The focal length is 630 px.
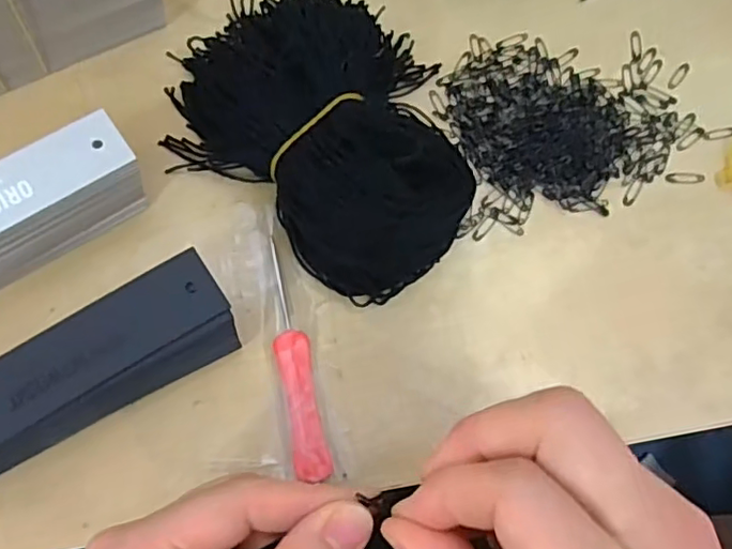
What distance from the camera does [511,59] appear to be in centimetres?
35.3

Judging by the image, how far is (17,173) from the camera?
10.26 inches

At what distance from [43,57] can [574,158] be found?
269mm

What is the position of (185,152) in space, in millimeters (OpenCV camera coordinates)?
(-91, -60, 311)

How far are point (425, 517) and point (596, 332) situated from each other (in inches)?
5.90

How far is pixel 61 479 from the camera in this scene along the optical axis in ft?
0.811

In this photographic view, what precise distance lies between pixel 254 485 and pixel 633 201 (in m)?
0.235

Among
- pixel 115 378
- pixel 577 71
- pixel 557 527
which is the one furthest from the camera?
pixel 577 71

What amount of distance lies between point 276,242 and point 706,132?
230 mm

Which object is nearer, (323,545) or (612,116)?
(323,545)

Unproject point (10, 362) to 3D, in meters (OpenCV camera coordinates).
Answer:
(-0.141, 0.035, 0.236)

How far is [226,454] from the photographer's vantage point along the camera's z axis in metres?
0.262

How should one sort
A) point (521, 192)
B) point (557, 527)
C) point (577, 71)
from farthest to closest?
point (577, 71) > point (521, 192) > point (557, 527)

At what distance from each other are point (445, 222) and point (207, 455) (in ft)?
0.465

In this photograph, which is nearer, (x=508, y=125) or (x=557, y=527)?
(x=557, y=527)

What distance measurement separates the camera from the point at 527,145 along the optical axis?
12.93 inches

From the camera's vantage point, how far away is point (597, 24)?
1.207 ft

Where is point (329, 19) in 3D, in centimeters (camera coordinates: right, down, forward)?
(-1.8, -11.6, 29.6)

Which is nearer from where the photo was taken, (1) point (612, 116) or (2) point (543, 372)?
(2) point (543, 372)

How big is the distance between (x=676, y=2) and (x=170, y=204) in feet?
0.997

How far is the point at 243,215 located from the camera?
0.302 meters

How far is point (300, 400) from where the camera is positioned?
266 millimetres

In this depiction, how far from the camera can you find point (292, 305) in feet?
0.934
